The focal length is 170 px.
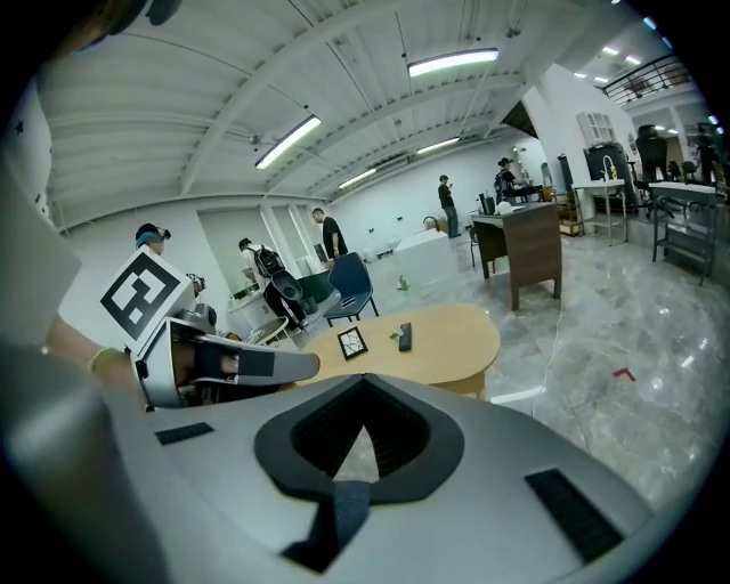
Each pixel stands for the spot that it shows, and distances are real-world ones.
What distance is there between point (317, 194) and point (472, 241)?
15.248 ft

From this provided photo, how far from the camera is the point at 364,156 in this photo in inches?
153.18

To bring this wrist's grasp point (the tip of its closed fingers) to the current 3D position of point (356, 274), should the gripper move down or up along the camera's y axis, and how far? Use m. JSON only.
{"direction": "up", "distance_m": 0.205}

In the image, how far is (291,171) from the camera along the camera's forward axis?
9.853ft

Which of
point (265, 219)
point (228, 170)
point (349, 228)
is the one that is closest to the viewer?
point (228, 170)

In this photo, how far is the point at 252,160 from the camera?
2.222 meters

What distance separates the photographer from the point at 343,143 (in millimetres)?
2936

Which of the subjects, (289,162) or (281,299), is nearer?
(281,299)

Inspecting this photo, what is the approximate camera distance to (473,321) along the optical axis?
25.03 inches

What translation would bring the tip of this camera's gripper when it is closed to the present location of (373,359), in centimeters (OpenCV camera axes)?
(5.0, 23.7, 57.7)

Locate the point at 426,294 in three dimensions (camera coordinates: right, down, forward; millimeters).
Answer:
(788, 55, 2074)

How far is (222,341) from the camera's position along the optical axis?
0.099 m

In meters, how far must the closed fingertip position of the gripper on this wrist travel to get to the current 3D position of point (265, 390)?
0.081

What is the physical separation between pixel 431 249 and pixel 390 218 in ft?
11.826

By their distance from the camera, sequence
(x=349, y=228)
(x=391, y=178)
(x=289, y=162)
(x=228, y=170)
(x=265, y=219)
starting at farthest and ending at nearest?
(x=349, y=228) → (x=391, y=178) → (x=265, y=219) → (x=289, y=162) → (x=228, y=170)

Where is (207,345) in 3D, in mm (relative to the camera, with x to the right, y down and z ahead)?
(-112, 39, 95)

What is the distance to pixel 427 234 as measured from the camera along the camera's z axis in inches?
107.29

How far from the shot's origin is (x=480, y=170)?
3890 mm

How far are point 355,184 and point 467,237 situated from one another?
376.5cm

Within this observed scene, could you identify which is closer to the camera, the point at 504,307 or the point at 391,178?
the point at 504,307

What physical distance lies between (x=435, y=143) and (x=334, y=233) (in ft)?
12.577

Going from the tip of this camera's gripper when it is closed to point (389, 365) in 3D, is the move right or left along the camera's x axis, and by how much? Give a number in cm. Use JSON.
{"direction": "right", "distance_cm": 10.8}

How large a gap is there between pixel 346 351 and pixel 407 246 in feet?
6.338

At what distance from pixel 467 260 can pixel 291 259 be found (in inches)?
146.38

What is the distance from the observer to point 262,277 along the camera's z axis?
2.332 m

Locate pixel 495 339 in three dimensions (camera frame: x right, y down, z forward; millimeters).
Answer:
(463, 171, 500)

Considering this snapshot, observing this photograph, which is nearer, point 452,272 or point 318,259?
point 452,272
